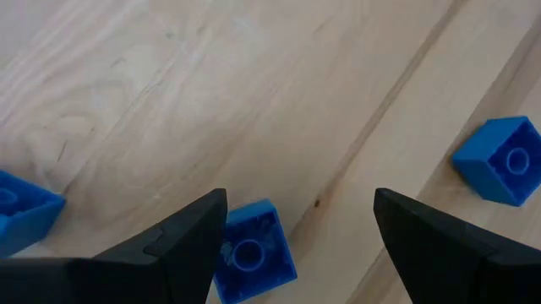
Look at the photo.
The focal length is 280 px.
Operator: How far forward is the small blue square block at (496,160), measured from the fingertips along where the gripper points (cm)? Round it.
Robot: 3
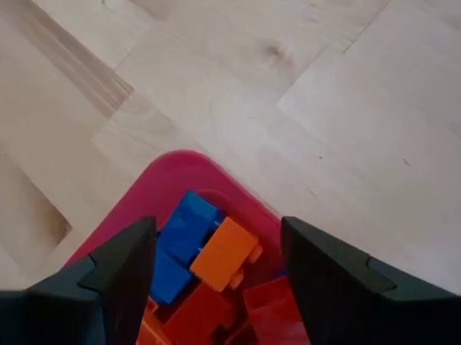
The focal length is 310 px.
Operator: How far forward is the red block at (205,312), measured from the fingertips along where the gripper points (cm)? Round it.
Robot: 2
